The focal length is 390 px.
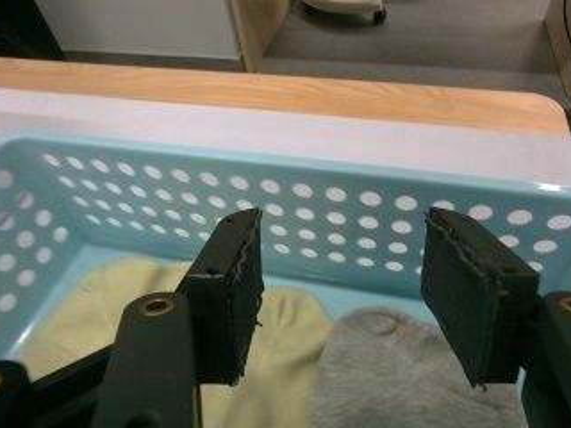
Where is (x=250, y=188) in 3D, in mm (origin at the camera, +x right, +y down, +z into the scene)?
(-16, -12, 180)

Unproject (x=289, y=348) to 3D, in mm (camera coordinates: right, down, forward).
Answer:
(2, 62, 180)

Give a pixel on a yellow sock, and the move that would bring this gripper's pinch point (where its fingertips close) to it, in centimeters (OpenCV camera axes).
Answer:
(282,343), offset (-1.7, 5.4, 7.1)

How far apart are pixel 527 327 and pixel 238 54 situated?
153.6cm

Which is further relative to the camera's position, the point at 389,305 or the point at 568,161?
the point at 568,161

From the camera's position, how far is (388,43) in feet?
5.084

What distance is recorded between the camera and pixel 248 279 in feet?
0.274

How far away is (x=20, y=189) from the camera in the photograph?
212 mm

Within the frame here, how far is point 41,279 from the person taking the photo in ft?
0.753

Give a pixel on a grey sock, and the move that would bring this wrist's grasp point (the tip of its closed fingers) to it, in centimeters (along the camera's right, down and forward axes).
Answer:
(398, 375), offset (3.2, 6.2, 4.9)

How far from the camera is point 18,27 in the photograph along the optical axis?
131.6 cm

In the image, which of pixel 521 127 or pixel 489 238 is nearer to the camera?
pixel 489 238

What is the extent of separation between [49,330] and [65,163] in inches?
3.42

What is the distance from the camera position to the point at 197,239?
0.743 ft

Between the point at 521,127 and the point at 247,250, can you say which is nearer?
the point at 247,250

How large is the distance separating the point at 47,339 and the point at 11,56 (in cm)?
153.1

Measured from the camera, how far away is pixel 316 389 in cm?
16.3

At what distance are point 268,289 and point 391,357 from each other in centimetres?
7.3

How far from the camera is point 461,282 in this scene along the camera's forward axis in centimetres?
7.8
